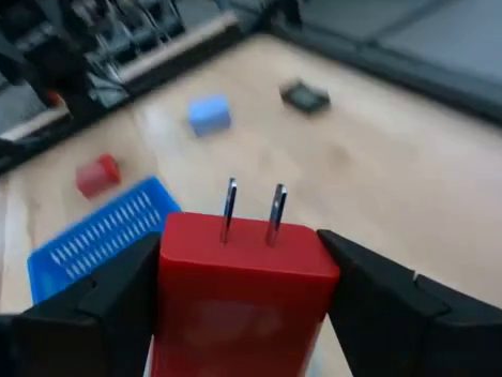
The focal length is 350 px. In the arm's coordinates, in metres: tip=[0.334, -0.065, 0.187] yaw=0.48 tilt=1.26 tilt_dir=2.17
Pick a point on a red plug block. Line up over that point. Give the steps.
Red plug block: at (246, 280)
Spot straight below the gripper: (237, 245)
Offset right in the picture ≈ 0.005 m
Offset up in the picture ≈ -0.023 m
Picture right, in the arm's axes = (cos(yaw), sin(yaw)) = (cos(0.48), sin(0.48)) = (0.887, 0.462)
Picture up, in the arm's axes = (-sin(yaw), cos(yaw)) = (-0.462, 0.887)
Move = offset right * picture right + offset up * picture up = 0.005 * (0.887, 0.462) + (-0.023) * (-0.462, 0.887) = (0.015, -0.018) m
Target = tip + move = (0.334, -0.065) + (0.015, -0.018) = (0.349, -0.083) m
Length of the move = sqrt(0.015^2 + (-0.018)^2) = 0.023 m
Lined up to begin with (within 0.02 m)? 0.023 >= 0.02, so no
